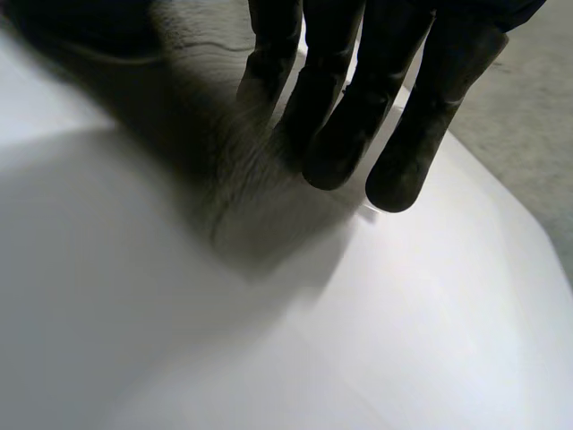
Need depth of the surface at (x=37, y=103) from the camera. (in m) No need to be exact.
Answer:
Seen from the camera, the surface at (x=37, y=103) lies at a depth of 0.11m.
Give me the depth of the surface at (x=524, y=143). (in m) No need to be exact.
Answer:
Looking through the camera, the surface at (x=524, y=143) is about 0.52m away.
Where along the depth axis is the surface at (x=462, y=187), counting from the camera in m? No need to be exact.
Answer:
The surface at (x=462, y=187) has a depth from the camera of 0.38m.
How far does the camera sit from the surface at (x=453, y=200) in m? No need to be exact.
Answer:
The estimated depth of the surface at (x=453, y=200) from the camera is 0.33m.
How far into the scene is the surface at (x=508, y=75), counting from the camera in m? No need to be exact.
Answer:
The distance between the lens and the surface at (x=508, y=75) is 0.50m.
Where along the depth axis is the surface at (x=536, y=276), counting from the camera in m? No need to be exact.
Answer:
The distance from the camera to the surface at (x=536, y=276) is 0.36m.
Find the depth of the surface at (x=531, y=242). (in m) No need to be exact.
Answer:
The surface at (x=531, y=242) lies at roughly 0.44m from the camera.
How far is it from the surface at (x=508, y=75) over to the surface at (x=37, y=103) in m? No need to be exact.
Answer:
The direct distance between the surface at (x=508, y=75) and the surface at (x=37, y=103) works out to 0.58m.
